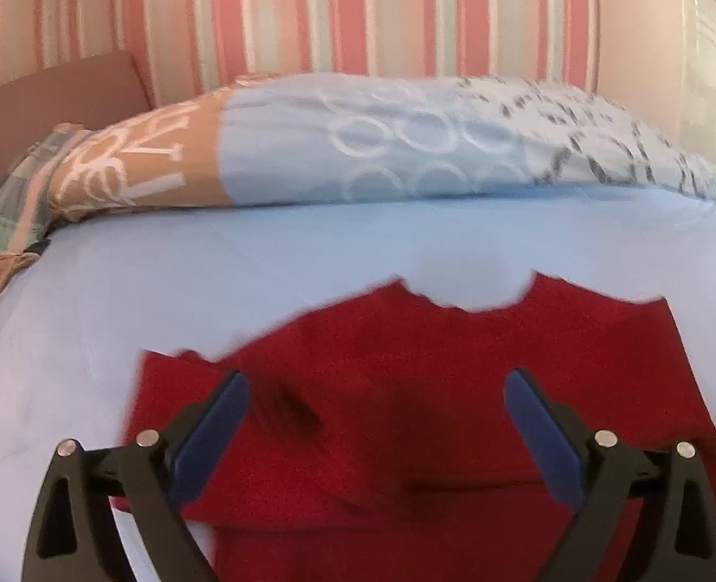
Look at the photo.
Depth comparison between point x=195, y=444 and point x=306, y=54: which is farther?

Point x=306, y=54

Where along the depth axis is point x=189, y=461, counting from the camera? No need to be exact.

About 70 mm

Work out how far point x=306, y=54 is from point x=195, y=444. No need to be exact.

About 1476 mm

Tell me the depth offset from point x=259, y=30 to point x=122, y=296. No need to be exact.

About -677 mm

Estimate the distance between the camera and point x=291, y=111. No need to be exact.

About 479 mm

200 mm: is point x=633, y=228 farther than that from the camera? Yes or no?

Yes

